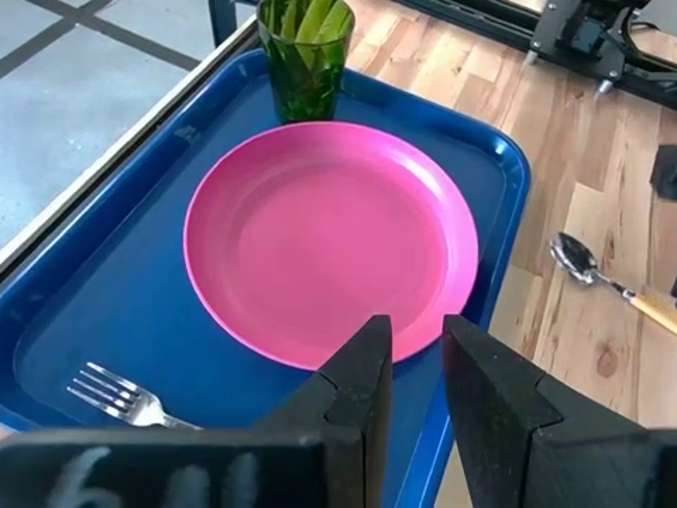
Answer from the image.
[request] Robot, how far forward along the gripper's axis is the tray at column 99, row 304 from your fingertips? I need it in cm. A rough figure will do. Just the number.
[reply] 24
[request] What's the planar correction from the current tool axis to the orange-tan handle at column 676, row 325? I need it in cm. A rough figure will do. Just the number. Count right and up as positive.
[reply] 28, -16
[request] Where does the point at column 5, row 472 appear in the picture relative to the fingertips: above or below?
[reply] below
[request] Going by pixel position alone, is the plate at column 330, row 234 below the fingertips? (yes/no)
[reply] no
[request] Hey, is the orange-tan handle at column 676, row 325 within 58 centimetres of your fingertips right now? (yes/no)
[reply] yes
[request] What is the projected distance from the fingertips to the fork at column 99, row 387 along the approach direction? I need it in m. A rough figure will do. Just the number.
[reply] 0.19
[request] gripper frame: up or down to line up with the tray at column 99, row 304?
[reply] down
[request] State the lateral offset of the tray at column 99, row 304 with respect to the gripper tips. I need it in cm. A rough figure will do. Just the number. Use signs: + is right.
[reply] -24
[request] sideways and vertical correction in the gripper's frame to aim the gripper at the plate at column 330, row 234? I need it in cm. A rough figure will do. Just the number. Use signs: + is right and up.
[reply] -6, -7
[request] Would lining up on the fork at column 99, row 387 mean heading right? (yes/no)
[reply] no
